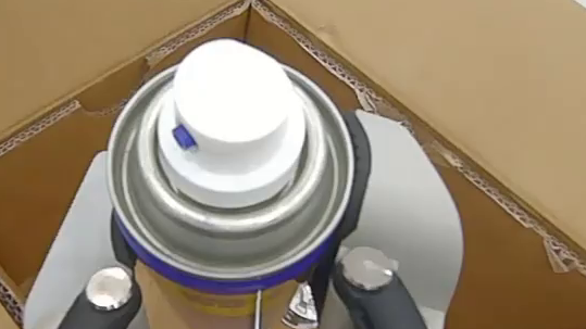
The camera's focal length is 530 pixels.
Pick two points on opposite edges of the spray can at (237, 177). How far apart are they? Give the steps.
Real size ≈ 4.4 cm
Edge pixels: (138, 259), (331, 102)
Size in pixels = √((331 − 138)² + (259 − 102)²) = 249 px
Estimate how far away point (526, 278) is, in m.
0.310
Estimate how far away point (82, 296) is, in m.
0.088
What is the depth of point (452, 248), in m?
0.094
